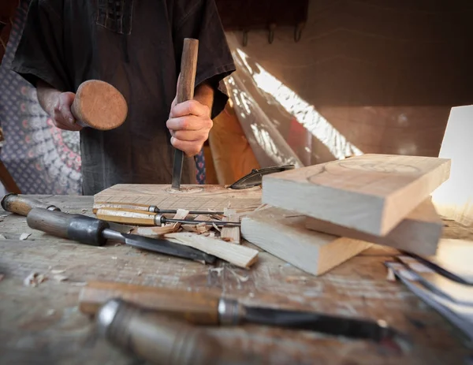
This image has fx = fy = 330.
Q1. Given the chisel metal blade at (328, 325) and the wood chip at (217, 248), return the one farther from the camera.
A1. wood chip

Q2. Given the wooden mallet at (98, 106) and the wood chisel at (230, 312), return the one farther from the camera.
A2. wooden mallet

Q3. With the gripper opened to 200 millimetres, will the wooden mallet at (98, 106) fit between the fingers? Yes or no?
A3. Yes

Q4. Need the chisel metal blade at (328, 325)'s length. [millimetres] A rough figure will do.
A4. 137

